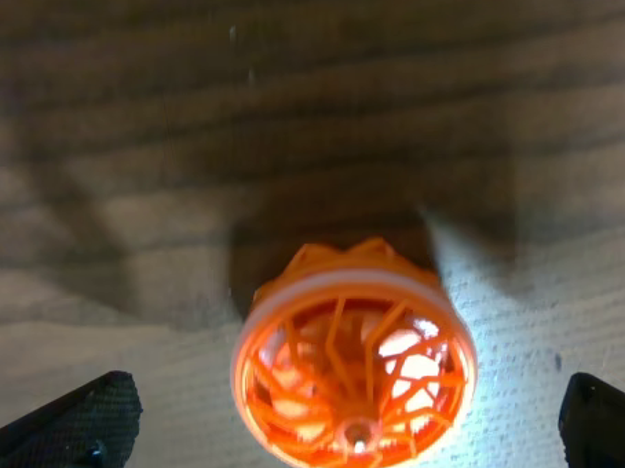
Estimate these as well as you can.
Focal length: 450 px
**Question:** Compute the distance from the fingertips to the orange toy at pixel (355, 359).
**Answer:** 0.013 metres

